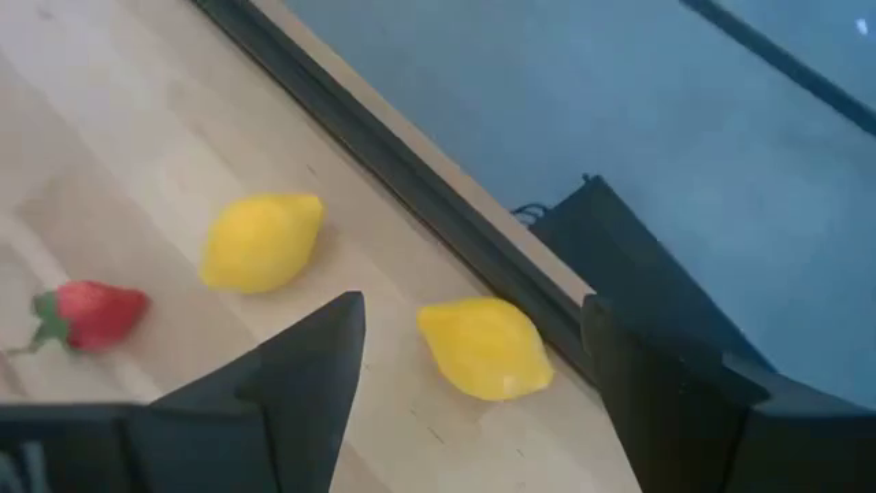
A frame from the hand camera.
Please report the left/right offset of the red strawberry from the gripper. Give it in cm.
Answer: About 16.7 cm left, I think.
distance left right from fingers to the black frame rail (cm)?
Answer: About 2.5 cm left, I think.
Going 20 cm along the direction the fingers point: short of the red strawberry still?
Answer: no
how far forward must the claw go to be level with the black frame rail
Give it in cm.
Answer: Estimated 12.6 cm.
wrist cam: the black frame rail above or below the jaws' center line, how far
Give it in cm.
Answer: That's 0.9 cm up, gripper frame.
